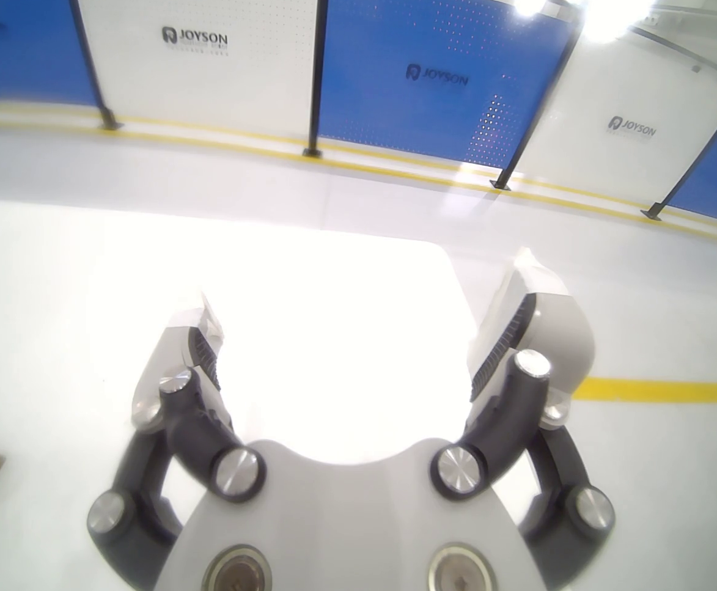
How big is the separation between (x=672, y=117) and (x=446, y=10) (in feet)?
5.75

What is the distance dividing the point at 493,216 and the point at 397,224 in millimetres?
728

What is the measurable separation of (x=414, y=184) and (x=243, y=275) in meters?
1.86

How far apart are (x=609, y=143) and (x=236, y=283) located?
2.73 m

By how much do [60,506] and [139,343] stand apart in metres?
0.14

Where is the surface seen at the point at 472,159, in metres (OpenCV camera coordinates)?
(0.843, -0.997, 2.077)

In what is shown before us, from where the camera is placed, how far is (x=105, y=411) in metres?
0.25

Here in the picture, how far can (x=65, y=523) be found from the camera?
199 millimetres

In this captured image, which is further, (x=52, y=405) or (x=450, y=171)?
(x=450, y=171)

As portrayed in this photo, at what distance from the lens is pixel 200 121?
1.94 metres

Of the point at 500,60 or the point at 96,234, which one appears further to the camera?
the point at 500,60

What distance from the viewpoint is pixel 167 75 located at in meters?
1.70

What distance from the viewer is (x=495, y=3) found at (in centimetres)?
139.6

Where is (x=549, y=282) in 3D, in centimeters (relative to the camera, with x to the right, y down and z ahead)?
(5.9, -0.4, 9.0)

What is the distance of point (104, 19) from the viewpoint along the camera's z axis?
1.45 metres

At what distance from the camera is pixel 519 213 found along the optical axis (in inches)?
77.89

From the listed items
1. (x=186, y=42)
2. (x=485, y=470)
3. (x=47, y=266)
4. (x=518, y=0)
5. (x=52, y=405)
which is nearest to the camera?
(x=485, y=470)

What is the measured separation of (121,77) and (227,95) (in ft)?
2.29

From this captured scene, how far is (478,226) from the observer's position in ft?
5.86

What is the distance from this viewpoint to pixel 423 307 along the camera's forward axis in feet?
1.29

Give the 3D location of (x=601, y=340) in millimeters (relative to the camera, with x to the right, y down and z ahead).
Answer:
(1135, 214, 1345)

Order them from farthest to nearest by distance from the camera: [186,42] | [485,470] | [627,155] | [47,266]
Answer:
1. [627,155]
2. [186,42]
3. [47,266]
4. [485,470]

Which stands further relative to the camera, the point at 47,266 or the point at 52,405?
the point at 47,266
